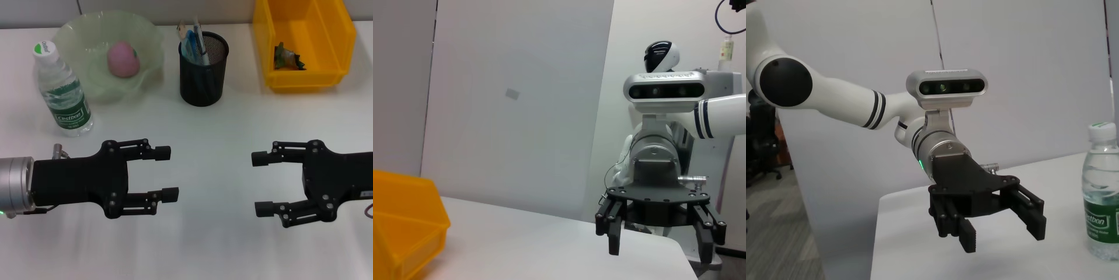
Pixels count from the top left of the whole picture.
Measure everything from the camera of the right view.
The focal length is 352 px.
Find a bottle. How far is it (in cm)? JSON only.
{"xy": [1101, 199], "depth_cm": 45.1}
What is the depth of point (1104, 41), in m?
0.854
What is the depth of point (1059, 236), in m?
0.546
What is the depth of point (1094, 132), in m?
0.436
